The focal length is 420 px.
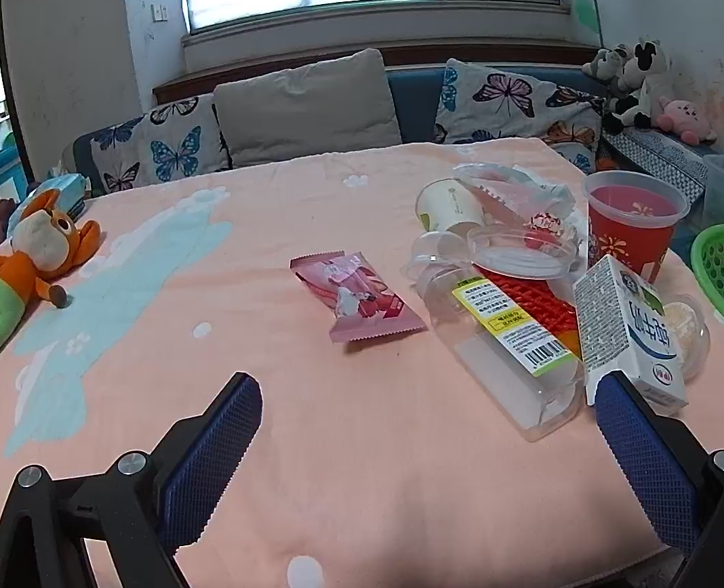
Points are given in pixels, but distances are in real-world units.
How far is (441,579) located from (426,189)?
37.1 cm

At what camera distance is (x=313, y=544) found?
0.211 meters

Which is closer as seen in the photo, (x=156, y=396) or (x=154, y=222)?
(x=156, y=396)

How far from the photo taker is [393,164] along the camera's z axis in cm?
66.5

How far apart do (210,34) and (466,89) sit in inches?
57.19

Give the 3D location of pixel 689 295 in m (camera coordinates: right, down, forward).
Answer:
(0.311, 0.008, 0.312)

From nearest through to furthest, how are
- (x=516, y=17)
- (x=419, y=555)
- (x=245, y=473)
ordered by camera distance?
(x=419, y=555) < (x=245, y=473) < (x=516, y=17)

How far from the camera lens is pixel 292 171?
691mm

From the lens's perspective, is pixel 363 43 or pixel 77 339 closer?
pixel 77 339

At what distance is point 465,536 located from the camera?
0.666 feet

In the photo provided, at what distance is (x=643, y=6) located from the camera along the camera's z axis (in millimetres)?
1054

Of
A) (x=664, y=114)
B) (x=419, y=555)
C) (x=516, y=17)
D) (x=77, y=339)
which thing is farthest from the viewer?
(x=516, y=17)

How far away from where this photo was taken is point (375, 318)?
1.090 feet

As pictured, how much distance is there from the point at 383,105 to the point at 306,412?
120.9cm

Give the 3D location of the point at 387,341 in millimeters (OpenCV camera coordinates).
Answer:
(20, 39, 342)

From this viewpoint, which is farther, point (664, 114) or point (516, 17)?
point (516, 17)

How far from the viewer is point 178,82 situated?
5.133 feet

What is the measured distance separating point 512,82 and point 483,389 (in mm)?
1278

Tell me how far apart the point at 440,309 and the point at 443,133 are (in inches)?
44.66

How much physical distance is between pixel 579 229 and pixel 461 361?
0.838 ft

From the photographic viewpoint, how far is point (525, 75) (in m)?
1.283

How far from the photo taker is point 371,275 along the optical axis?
36.9 centimetres

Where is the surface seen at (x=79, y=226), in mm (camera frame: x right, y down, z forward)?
(-546, -112, 657)
